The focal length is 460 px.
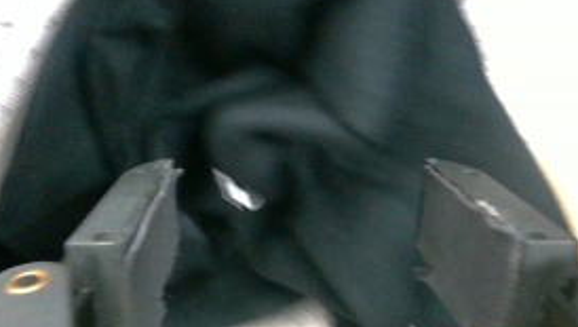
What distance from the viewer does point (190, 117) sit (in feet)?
0.54

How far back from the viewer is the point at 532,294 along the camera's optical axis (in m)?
0.07

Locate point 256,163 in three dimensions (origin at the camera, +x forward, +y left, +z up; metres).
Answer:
(0.159, 0.012, 0.000)

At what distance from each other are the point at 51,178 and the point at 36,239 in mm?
24

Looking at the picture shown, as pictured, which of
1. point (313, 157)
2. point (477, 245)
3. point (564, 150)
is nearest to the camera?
point (477, 245)

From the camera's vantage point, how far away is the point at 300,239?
0.542 ft

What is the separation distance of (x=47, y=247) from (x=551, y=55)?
278mm

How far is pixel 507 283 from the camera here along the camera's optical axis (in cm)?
7.4

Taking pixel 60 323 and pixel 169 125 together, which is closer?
pixel 60 323

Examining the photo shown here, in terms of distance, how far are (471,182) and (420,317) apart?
85 millimetres

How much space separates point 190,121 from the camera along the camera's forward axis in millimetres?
165

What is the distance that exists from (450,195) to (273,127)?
7.4 cm

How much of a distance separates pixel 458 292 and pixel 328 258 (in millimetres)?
76

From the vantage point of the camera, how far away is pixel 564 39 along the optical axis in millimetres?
280

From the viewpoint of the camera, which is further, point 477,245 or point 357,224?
point 357,224

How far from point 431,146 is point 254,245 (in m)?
0.08

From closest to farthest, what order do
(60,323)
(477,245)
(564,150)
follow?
(60,323)
(477,245)
(564,150)

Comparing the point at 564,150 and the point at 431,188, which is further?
the point at 564,150

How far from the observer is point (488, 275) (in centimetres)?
7.9

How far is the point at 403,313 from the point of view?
0.16 metres

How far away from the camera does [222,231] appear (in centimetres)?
16.8

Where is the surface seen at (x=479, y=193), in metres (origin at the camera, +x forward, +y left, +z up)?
(0.089, -0.036, -0.006)

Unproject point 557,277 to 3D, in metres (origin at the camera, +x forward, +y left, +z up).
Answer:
(0.072, -0.041, -0.017)
